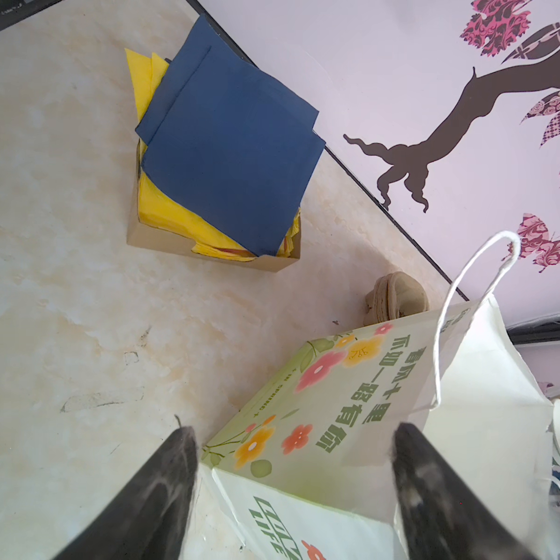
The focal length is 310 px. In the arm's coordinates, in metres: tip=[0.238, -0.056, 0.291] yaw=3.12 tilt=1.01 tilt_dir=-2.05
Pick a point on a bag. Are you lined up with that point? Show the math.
Bag: pixel (295, 463)
Going straight down, the gripper lands at: (121, 420)
Error right in the picture ≈ 0.090 m
Error up in the picture ≈ -0.024 m
Picture right, in the arm's axes = (cos(yaw), sin(yaw)) = (cos(3.12), sin(3.12)) = (-1.000, 0.022)
Picture up, in the arm's axes = (-sin(yaw), cos(yaw)) = (-0.022, -1.000)
Move = error right × picture right + error up × picture up = 0.090 × (-1.000, 0.022) + (-0.024) × (-0.022, -1.000) = (-0.089, 0.026) m
Target = tip + move = (0.238, -0.056) + (-0.089, 0.026) = (0.149, -0.030) m
Distance to move = √((-0.089)² + 0.026²) = 0.093 m
Lined up (within 0.02 m)? 0.093 ≥ 0.02, so no
